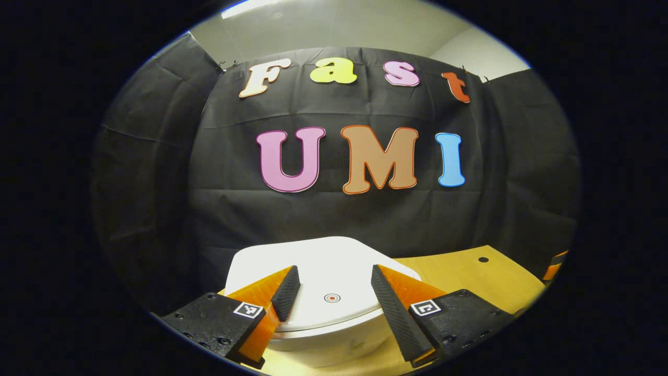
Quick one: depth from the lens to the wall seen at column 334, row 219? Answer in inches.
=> 26.9 inches
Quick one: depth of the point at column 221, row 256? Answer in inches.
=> 27.2 inches
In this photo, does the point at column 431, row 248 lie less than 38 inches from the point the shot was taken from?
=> yes
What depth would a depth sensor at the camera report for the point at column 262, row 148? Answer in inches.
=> 25.7 inches
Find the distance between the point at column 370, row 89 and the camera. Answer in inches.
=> 24.2 inches
